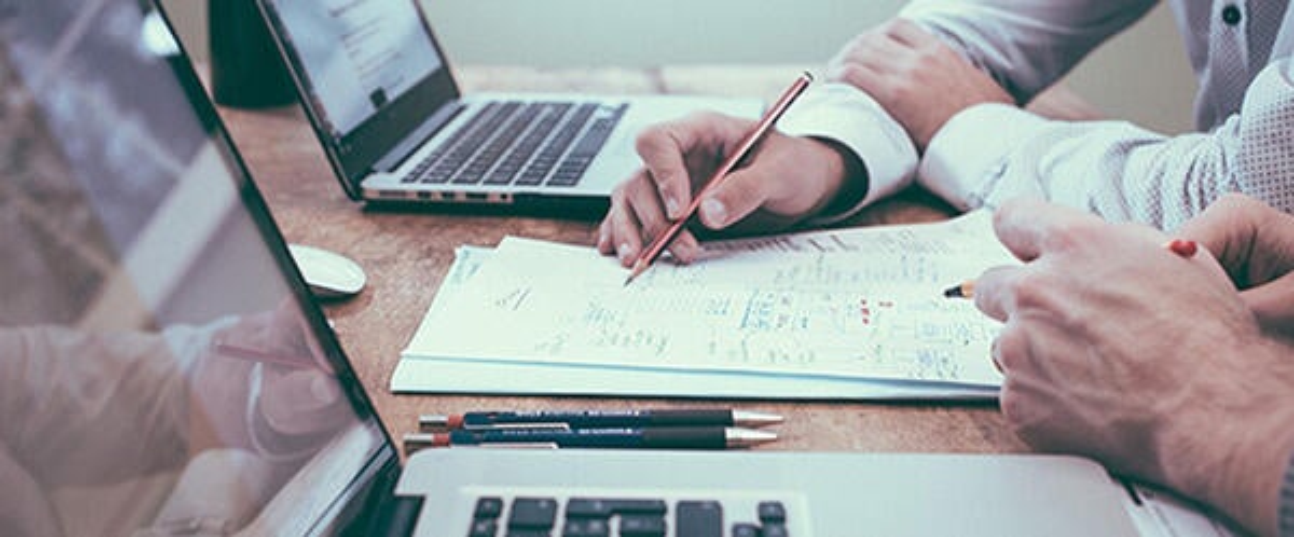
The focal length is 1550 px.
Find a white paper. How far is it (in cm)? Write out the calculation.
Position in the image: (730, 309)
Edges: (428, 313), (993, 322)
Span in pixels = √((993 - 428)² + (322 - 313)²) = 565 px
Physical span ≈ 26.1 cm
Depth = focal length × physical span / span in pixels = 1550 × 26.1 / 565 = 71.6 cm
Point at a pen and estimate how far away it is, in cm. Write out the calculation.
Position in the image: (598, 436)
Edges: (408, 441), (775, 436)
Span in pixels = √((775 - 408)² + (441 - 436)²) = 367 px
Physical span ≈ 14.5 cm
Depth = focal length × physical span / span in pixels = 1550 × 14.5 / 367 = 61.2 cm
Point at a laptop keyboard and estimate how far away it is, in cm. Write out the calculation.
Position in the image: (520, 145)
Edges: (402, 180), (624, 113)
Span in pixels = √((624 - 402)² + (180 - 113)²) = 232 px
Physical span ≈ 14.0 cm
Depth = focal length × physical span / span in pixels = 1550 × 14.0 / 232 = 93.5 cm
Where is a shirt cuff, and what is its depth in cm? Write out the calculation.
Position in the image: (855, 136)
Edges: (807, 91), (906, 184)
Span in pixels = √((906 - 807)² + (184 - 91)²) = 136 px
Physical span ≈ 7.8 cm
Depth = focal length × physical span / span in pixels = 1550 × 7.8 / 136 = 88.9 cm
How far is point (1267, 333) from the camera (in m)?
0.618
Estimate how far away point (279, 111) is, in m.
1.076
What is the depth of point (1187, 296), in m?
0.617
